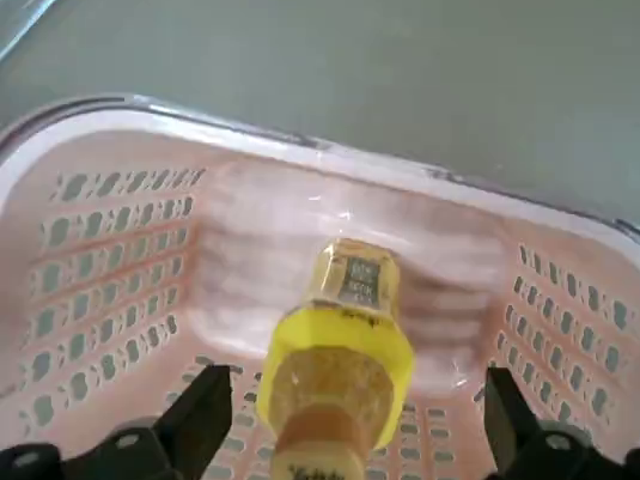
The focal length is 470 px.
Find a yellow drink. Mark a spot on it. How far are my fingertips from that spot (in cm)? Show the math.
Where the fingertips would meet: at (360, 376), depth ≈ 15.6 cm
Yellow drink: at (335, 369), depth ≈ 17.1 cm
Forward = object depth - fingertip depth = 17.1 - 15.6 = 1.5 cm
Right of the fingertips ≈ -1.0 cm
Down from the fingertips ≈ 0.2 cm
Straight-line distance = sqrt(forward^2 + right^2 + down^2) = sqrt(1.5^2 + (-1.0)^2 + 0.2^2) = 1.8 cm
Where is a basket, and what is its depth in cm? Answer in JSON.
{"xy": [598, 279], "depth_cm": 22.1}
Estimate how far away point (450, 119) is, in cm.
34.3
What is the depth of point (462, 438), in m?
0.319
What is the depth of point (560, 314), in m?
0.269
